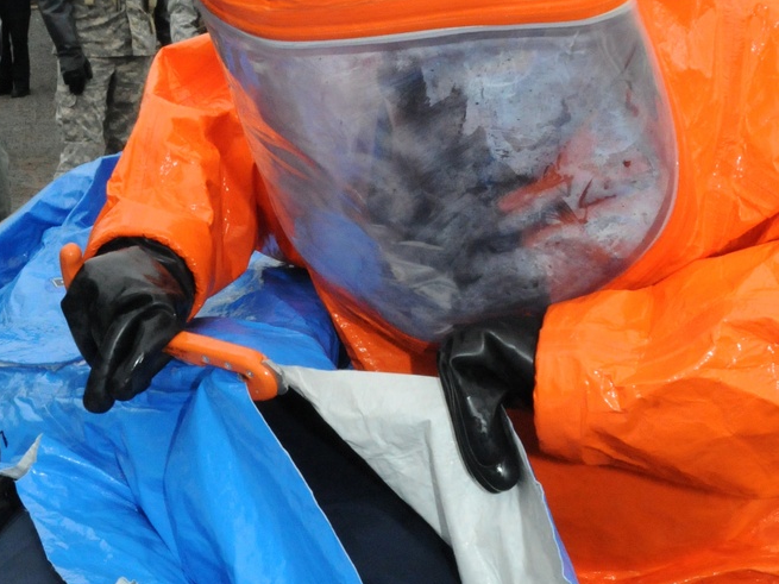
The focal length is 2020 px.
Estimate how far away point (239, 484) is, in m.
1.926
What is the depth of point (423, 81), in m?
1.712
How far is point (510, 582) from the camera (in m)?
1.869
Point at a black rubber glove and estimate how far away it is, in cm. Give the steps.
Location: (489, 393)
Edge pixels: (485, 488), (495, 318)
Size in pixels = √((495 - 485)² + (488 - 318)²) = 170 px
Actual size ≈ 15.5 cm
Distance from the camera = focal length · actual size / size in pixels = 2020 · 15.5 / 170 = 184.2 cm
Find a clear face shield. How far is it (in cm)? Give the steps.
Location: (460, 163)
Edge pixels: (252, 152), (676, 170)
Size in pixels = √((676 - 252)² + (170 - 152)²) = 424 px
Actual size ≈ 37.2 cm
Distance from the camera = focal length · actual size / size in pixels = 2020 · 37.2 / 424 = 177.2 cm
